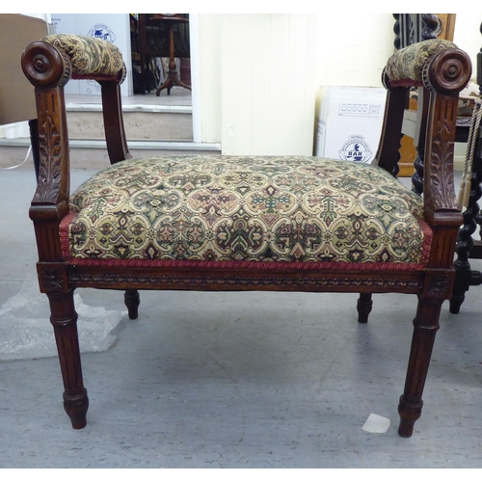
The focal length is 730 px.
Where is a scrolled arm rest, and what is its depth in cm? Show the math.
Location: (420, 61)
Edge pixels: (385, 67), (468, 60)
Apparent size = √((468 − 385)² + (67 − 60)²) = 83 px
Physical size ≈ 13.2 cm
Depth = focal length × physical size ÷ apparent size = 730 × 13.2 ÷ 83 = 116.1 cm
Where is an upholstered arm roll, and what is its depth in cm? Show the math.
Location: (89, 55)
Edge pixels: (44, 38), (121, 67)
Apparent size = √((121 − 44)² + (67 − 38)²) = 82 px
Physical size ≈ 13.6 cm
Depth = focal length × physical size ÷ apparent size = 730 × 13.6 ÷ 82 = 121.1 cm
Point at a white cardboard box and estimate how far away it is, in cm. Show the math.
Location: (349, 122)
Edge pixels: (334, 158), (362, 87)
Apparent size = √((362 − 334)² + (158 − 87)²) = 76 px
Physical size ≈ 30.3 cm
Depth = focal length × physical size ÷ apparent size = 730 × 30.3 ÷ 76 = 291.0 cm
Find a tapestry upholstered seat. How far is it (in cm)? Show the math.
Location: (246, 212)
Edge pixels: (34, 204), (458, 216)
Apparent size = √((458 − 34)² + (216 − 204)²) = 424 px
Physical size ≈ 64.2 cm
Depth = focal length × physical size ÷ apparent size = 730 × 64.2 ÷ 424 = 110.5 cm
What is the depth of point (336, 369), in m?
1.41
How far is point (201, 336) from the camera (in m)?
1.54
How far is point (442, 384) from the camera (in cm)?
136.9
